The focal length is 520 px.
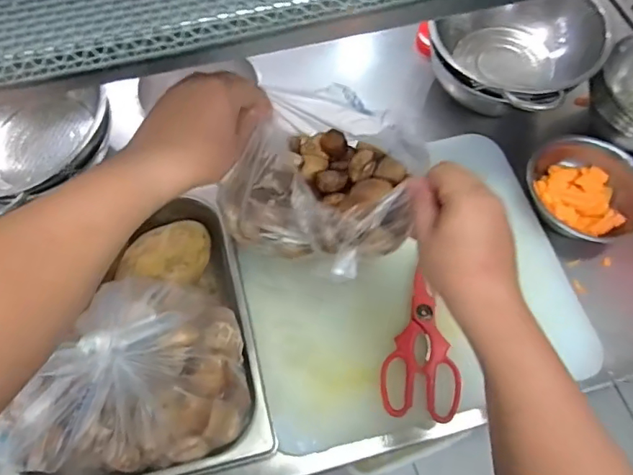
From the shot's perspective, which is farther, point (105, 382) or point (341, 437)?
point (341, 437)

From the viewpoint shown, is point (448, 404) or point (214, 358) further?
point (448, 404)

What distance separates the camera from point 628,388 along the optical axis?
67.46 inches

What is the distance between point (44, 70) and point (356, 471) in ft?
3.179

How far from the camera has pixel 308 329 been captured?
65.6cm

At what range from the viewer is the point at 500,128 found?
82.6cm

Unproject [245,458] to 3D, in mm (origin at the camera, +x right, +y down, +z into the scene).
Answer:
(-73, 223, 518)

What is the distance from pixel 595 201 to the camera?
0.742m

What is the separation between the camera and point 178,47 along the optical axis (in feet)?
0.897

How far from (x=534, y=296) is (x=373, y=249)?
284 mm

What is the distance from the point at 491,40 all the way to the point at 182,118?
60.5 centimetres

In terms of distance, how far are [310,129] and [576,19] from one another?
17.80 inches

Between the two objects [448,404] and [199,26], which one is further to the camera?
[448,404]

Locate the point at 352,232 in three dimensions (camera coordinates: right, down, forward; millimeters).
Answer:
(33, -4, 485)

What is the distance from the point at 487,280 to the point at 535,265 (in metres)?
0.336

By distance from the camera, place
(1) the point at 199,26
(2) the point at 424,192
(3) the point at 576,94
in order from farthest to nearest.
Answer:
(3) the point at 576,94
(2) the point at 424,192
(1) the point at 199,26

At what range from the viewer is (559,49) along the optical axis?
31.15 inches

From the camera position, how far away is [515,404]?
0.373m

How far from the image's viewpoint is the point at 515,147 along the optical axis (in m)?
0.829

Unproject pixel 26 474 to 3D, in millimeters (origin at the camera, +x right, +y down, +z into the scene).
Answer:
(-289, 236, 497)

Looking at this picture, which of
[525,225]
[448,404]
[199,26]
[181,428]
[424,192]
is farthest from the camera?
[525,225]

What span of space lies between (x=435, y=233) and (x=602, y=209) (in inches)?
17.19

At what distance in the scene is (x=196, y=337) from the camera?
0.504 meters
